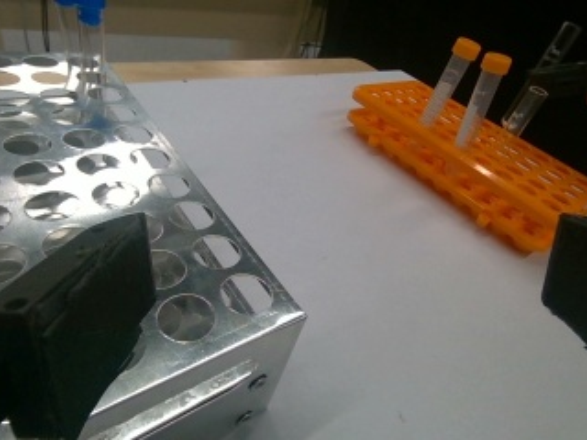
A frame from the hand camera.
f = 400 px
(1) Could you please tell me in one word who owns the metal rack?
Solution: Unknown; the photo can't show that.
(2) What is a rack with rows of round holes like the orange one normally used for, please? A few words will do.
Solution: Holding test tubes upright
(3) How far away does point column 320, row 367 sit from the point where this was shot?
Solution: 21.4 centimetres
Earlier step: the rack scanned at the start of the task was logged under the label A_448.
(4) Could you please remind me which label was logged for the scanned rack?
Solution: A_448
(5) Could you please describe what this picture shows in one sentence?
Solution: Two racks with round holes, one shiny metal and one orange plastic, stand on a white surface holding a few capped and uncapped tubes, with dark gripper fingers at the edges of the view.
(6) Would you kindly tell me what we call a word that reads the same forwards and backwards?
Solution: A palindrome
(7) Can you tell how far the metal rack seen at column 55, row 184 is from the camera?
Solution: 16.9 centimetres
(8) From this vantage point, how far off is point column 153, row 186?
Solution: 18.4 centimetres
